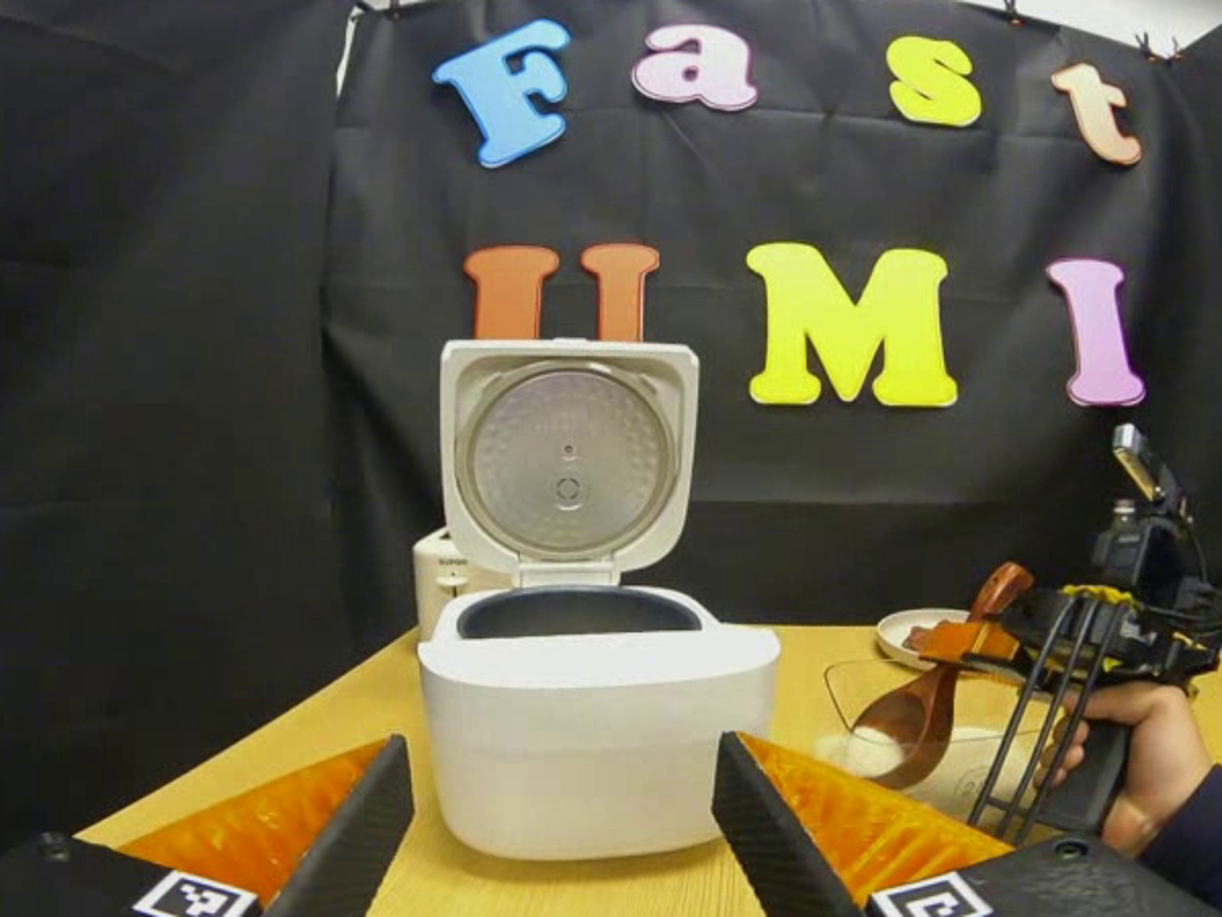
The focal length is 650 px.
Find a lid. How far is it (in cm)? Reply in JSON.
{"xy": [561, 408], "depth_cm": 55.3}
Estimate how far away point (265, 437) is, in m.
0.886
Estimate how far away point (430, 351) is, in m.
1.002
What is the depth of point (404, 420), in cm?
100.0
